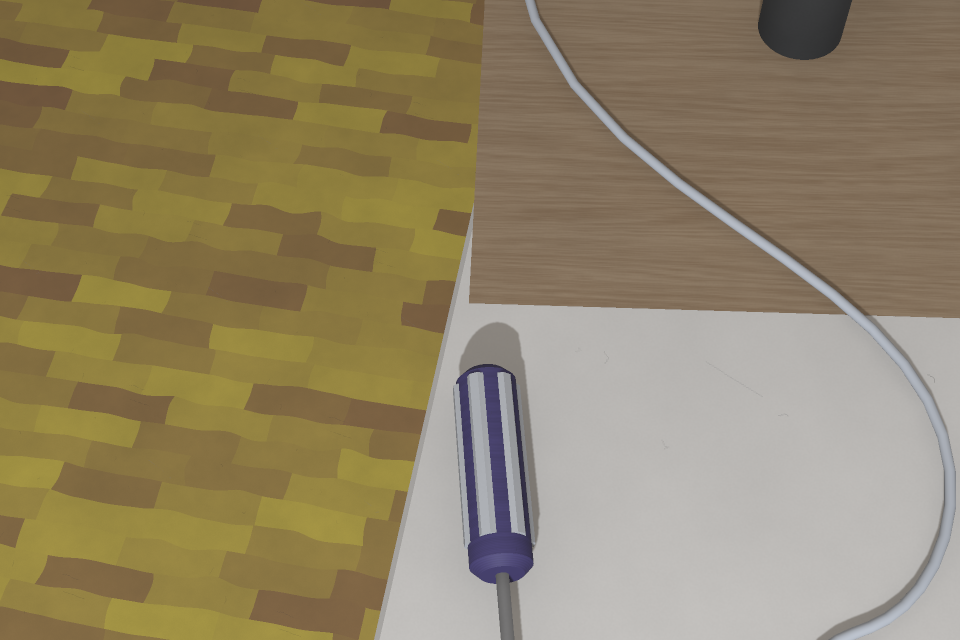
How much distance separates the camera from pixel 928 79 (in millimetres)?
583

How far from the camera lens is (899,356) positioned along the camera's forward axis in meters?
0.511

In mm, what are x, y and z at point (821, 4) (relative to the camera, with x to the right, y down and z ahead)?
(129, -120, 560)

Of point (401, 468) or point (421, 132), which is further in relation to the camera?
point (421, 132)

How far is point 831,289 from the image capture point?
52.6cm

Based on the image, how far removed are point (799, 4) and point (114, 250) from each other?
988 millimetres

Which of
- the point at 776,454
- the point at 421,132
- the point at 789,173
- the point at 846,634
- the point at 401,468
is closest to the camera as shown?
the point at 846,634

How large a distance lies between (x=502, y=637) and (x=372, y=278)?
0.975 meters

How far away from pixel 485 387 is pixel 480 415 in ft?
0.036

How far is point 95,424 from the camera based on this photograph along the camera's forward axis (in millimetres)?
1327

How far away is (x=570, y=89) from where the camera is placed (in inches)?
22.87

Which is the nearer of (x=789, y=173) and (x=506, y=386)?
(x=506, y=386)

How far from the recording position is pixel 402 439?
1.317 metres

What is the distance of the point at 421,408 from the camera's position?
4.375ft

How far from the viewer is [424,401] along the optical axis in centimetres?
133.7

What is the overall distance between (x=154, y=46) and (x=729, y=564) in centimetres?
122.9

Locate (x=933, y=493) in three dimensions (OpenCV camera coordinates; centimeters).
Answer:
(15.0, 5.7, 48.8)
